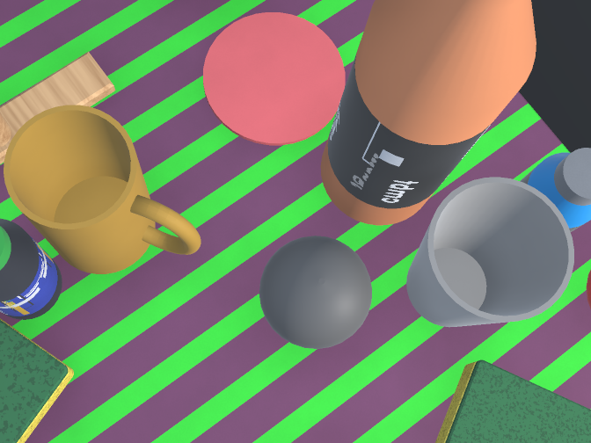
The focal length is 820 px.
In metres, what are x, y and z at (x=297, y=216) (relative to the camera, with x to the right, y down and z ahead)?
(0.001, -0.003, 0.532)

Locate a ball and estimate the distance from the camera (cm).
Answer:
[315, 292], 45.3 cm

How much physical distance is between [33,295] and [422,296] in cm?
22.2

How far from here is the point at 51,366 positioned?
0.47 metres

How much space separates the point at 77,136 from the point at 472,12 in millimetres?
238

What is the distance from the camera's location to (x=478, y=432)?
1.561 ft

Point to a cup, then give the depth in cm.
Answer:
[491, 256], 51.1 cm

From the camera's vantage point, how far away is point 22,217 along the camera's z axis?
0.52m

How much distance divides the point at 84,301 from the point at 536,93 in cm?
81.6

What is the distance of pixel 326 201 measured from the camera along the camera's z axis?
53.6 centimetres

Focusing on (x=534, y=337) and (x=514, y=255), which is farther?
(x=534, y=337)

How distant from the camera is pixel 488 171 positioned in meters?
0.55

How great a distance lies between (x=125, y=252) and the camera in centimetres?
48.2

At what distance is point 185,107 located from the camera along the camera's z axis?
545 mm

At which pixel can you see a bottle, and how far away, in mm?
(2, 266), 410 mm

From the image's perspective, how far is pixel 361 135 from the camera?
42.0cm

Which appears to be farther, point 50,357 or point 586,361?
point 586,361

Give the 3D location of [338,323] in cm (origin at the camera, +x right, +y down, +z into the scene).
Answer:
(2.4, 5.7, 45.9)

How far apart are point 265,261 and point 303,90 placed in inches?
4.73

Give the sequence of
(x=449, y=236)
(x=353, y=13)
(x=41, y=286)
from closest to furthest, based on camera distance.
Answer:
(x=41, y=286), (x=449, y=236), (x=353, y=13)

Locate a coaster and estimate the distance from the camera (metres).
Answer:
(273, 78), 0.551 metres
